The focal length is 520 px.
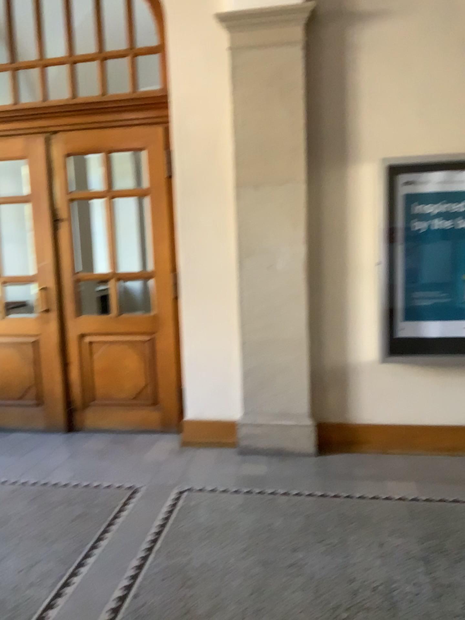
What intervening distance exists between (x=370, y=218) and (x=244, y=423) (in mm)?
1831

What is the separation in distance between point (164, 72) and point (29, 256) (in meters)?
1.96

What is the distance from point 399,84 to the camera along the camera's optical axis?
374cm

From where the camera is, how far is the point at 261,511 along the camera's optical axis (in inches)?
126

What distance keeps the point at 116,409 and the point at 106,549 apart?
1.88 meters

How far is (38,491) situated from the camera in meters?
3.55

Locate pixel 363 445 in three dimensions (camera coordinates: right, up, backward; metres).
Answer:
(1.03, -1.11, -4.05)

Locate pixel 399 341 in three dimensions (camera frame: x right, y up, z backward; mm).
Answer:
(1254, -286, -3869)

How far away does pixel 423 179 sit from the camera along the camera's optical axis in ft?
12.1

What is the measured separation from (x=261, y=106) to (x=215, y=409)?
2370 mm

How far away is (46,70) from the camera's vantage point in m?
4.37

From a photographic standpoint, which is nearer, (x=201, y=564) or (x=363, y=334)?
(x=201, y=564)

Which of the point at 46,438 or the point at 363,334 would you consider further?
the point at 46,438

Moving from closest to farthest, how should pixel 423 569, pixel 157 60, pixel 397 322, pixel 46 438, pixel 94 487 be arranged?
pixel 423 569 < pixel 94 487 < pixel 397 322 < pixel 157 60 < pixel 46 438

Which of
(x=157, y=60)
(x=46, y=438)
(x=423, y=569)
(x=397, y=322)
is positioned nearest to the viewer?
(x=423, y=569)

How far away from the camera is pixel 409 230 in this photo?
3764mm

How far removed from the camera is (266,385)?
13.2 feet

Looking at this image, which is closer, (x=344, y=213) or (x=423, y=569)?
(x=423, y=569)

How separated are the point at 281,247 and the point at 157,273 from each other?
44.7 inches

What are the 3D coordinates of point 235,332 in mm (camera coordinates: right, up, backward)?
(27, -226, -4094)

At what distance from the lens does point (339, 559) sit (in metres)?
2.67

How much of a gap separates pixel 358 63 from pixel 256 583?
344cm

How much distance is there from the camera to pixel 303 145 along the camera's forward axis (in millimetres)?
3881
